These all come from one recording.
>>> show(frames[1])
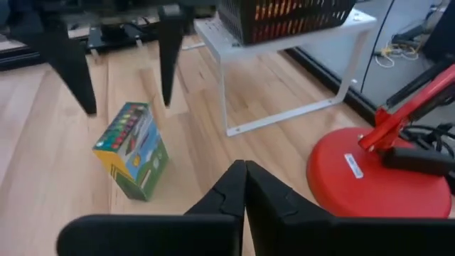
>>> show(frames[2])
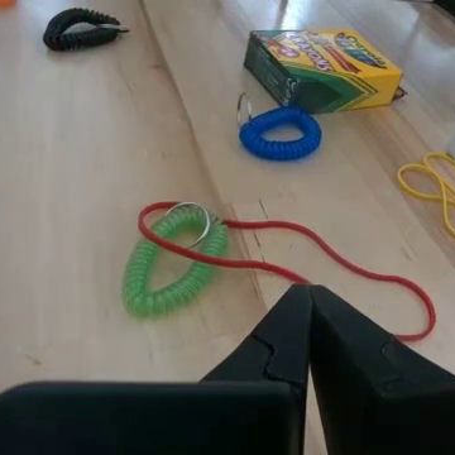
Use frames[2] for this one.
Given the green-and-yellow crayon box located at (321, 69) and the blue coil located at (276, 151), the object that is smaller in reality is the blue coil.
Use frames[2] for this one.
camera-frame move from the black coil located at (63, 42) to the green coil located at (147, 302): 0.092 meters to the right, 0.158 meters down and 0.109 meters back
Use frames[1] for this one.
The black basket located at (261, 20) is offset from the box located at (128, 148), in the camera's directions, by 0.134 meters to the right, 0.128 meters up and 0.004 meters back.
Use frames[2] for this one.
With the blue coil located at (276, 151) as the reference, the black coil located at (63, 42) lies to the left in the picture.
